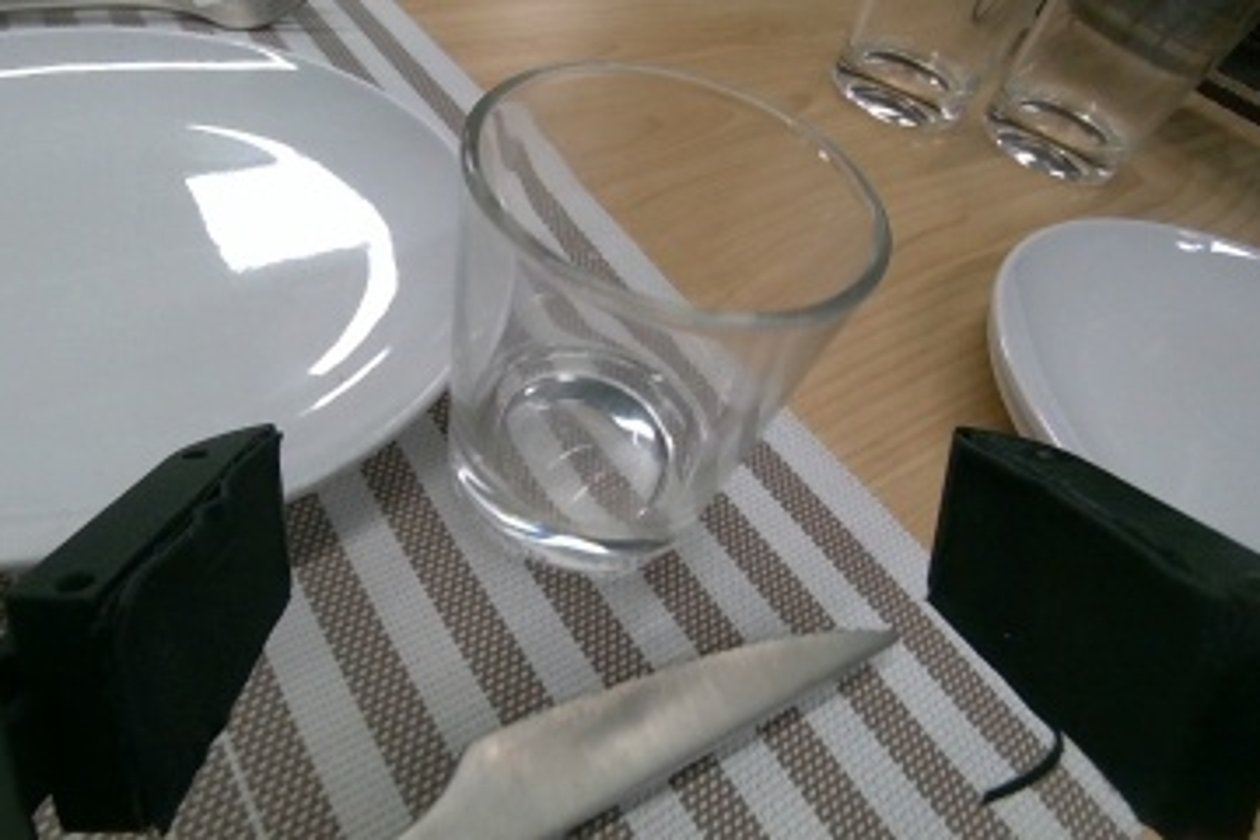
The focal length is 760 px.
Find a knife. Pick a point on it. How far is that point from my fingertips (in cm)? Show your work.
Where the fingertips would meet: at (605, 469), depth: about 11.4 cm
Knife: at (561, 764), depth: about 14.0 cm
Forward = object depth - fingertip depth = 14.0 - 11.4 = 2.6 cm
Right of the fingertips: about -0.6 cm
Down from the fingertips: about 5.6 cm
Straight-line distance = sqrt(forward^2 + right^2 + down^2) = sqrt(2.6^2 + (-0.6)^2 + 5.6^2) = 6.2 cm
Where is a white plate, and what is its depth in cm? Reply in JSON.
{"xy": [127, 218], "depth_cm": 21.5}
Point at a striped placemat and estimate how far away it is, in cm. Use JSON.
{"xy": [435, 638], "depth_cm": 15.7}
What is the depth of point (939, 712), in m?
0.166
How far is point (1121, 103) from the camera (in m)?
0.310
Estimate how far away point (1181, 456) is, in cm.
22.7
